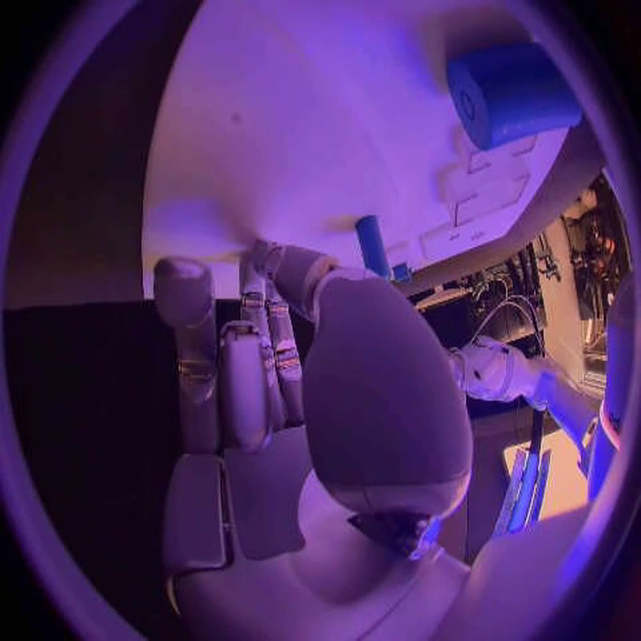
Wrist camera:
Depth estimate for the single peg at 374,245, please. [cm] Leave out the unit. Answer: 10.9
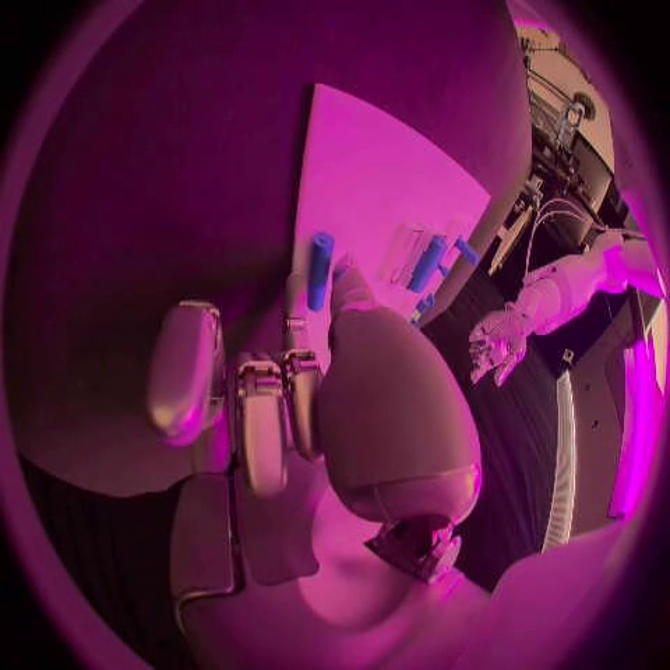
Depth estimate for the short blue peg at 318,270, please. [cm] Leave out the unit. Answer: 12.5
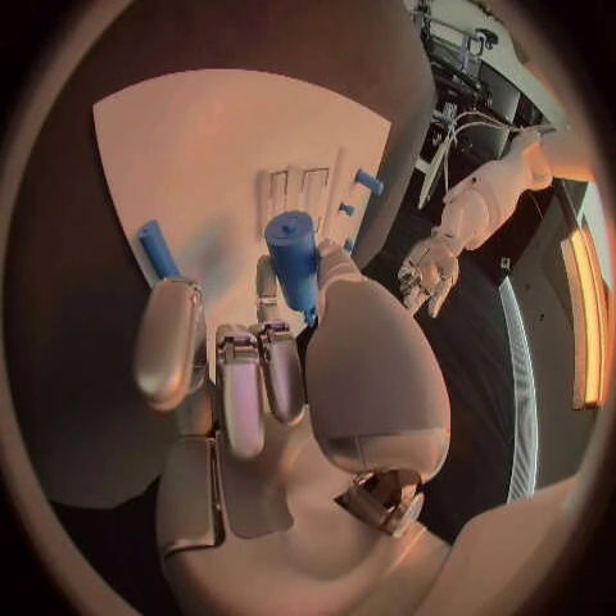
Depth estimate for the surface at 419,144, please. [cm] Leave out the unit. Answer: 40.3
